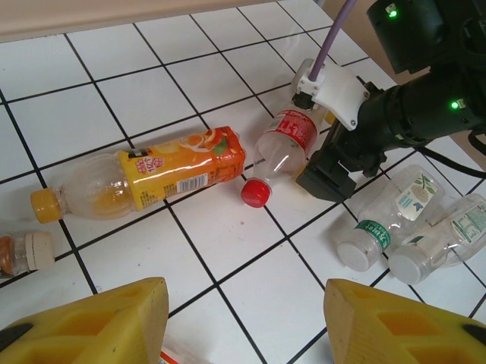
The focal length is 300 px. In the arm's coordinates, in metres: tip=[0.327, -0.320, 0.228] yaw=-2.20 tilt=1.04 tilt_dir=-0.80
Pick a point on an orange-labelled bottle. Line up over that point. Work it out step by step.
Orange-labelled bottle: pixel (152, 173)
Spot straight below the gripper: (178, 342)
Gap right in the picture ≈ -0.045 m
Gap up in the picture ≈ 0.137 m
Picture right, in the arm's axes = (cos(yaw), sin(yaw)) = (cos(-2.20), sin(-2.20)) = (-0.589, -0.808)
Picture up, in the arm's axes = (-sin(yaw), cos(yaw)) = (0.808, -0.589)
Move = gap right * picture right + gap up * picture up = -0.045 * (-0.589, -0.808) + 0.137 * (0.808, -0.589) = (0.137, -0.044) m
New position = tip + move = (0.327, -0.320) + (0.137, -0.044) = (0.464, -0.364) m
Distance to move = sqrt(0.137^2 + (-0.044)^2) = 0.144 m
Lined up before moving (within 0.02 m)? 0.144 >= 0.02, so no
